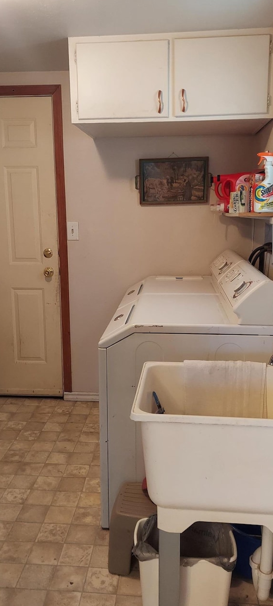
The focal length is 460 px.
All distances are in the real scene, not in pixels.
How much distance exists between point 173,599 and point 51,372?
2069mm

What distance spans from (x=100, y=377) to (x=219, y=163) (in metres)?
1.65

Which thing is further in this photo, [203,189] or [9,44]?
[203,189]

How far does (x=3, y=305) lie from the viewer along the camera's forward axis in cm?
318

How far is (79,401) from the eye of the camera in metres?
3.21

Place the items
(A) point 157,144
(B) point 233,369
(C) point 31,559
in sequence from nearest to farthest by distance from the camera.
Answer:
1. (B) point 233,369
2. (C) point 31,559
3. (A) point 157,144

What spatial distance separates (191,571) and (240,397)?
0.54 meters

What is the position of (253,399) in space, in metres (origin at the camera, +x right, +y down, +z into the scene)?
(0.38, 0.32, 1.50)

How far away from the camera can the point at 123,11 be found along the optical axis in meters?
1.94

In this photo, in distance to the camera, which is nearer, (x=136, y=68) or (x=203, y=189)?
(x=136, y=68)

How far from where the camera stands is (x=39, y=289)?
10.3ft

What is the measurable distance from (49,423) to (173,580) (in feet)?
5.62

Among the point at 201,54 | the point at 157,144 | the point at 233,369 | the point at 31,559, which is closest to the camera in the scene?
the point at 233,369

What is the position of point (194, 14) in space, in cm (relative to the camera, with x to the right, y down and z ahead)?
(25, -125, 198)

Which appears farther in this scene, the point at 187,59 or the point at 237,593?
the point at 187,59

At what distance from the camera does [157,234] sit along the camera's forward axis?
9.62 ft

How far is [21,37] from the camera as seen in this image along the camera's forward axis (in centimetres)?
223

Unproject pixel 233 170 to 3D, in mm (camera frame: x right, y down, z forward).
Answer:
(599, -815, 2814)

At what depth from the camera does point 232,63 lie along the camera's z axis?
216cm

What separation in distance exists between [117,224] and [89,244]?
0.76 feet

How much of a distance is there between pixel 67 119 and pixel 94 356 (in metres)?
1.55

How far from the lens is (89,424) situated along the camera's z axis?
286 centimetres

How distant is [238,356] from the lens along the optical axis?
5.89 ft
